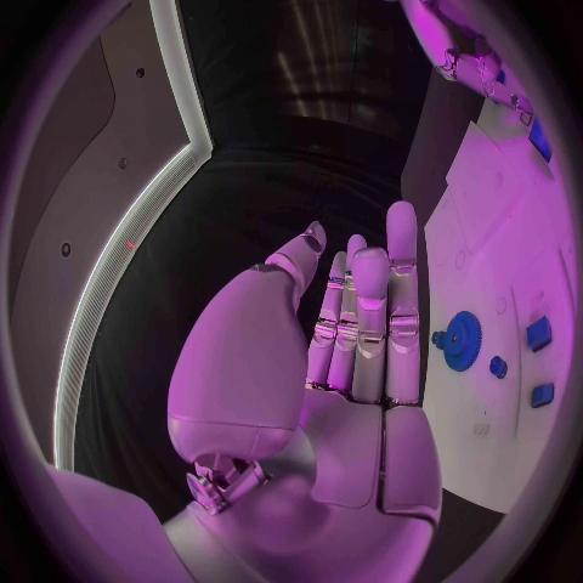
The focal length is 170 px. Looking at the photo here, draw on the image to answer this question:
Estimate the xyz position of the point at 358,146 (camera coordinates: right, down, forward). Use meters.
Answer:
(0.395, -0.711, 0.808)

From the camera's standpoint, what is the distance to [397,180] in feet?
2.762

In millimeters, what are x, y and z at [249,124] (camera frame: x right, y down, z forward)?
(-321, -977, 938)

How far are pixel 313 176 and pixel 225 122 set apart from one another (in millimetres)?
834

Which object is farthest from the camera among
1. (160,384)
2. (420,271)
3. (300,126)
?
(300,126)

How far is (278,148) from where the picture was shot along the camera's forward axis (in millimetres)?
1023

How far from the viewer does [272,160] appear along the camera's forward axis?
3.204 feet

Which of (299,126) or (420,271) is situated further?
(299,126)

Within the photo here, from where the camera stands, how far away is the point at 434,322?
0.233 meters

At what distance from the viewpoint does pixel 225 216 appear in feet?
2.798

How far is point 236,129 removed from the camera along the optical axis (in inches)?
39.06

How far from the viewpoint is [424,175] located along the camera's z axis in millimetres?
336

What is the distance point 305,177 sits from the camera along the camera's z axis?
887mm

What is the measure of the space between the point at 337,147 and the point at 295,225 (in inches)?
21.70

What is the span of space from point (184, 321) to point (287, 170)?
0.899 m

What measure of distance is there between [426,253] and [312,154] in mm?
965

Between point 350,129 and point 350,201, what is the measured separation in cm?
37.4

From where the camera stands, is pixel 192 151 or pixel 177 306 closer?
pixel 177 306

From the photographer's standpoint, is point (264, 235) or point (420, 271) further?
point (264, 235)

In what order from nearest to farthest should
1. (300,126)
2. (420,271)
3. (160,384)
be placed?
(420,271) → (160,384) → (300,126)

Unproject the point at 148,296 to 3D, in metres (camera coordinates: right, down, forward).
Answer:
(-0.841, 0.021, 0.739)

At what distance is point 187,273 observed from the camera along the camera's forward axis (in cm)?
76.1

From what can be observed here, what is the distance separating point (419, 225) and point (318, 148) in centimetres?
87.2
